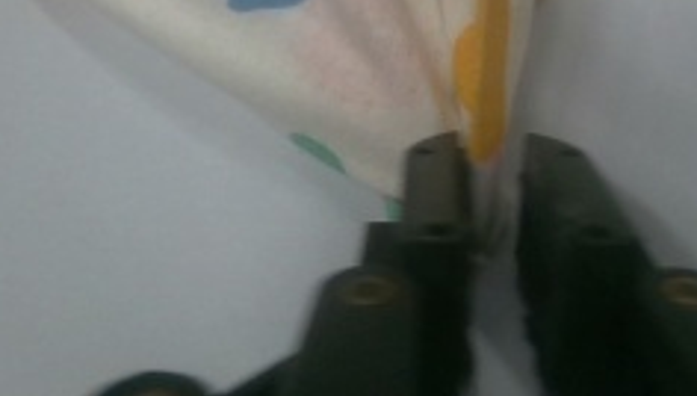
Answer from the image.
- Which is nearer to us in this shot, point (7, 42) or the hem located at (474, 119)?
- The hem located at (474, 119) is the nearer one.
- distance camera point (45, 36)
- About 5.9 in from the camera.
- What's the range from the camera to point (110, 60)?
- It's roughly 5.7 in from the lens.
